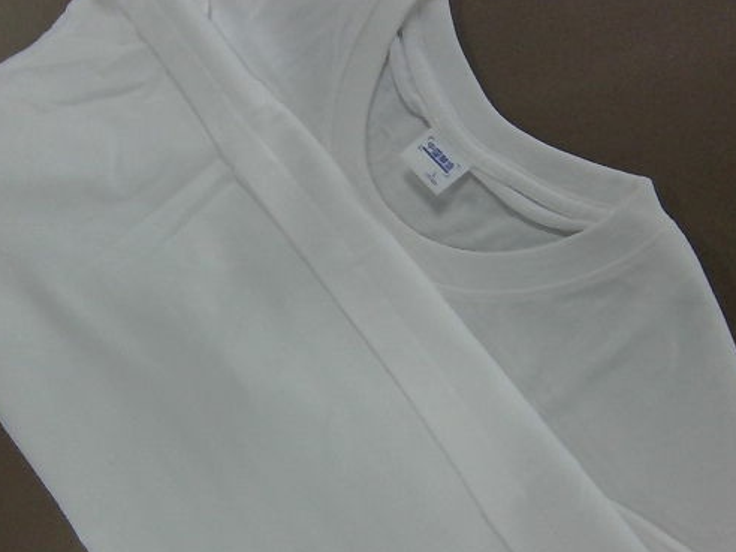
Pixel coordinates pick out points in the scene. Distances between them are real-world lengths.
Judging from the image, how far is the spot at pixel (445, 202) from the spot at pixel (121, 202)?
Between the spot at pixel (445, 202) and the spot at pixel (121, 202), the distance is 7.4 inches.

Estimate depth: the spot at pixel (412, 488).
Measured from the camera, the spot at pixel (412, 488) is 13.3 inches away.

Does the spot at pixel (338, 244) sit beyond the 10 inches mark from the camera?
Yep

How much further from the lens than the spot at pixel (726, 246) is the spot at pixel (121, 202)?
From the viewpoint, the spot at pixel (121, 202) is farther than the spot at pixel (726, 246) by approximately 3.3 inches.

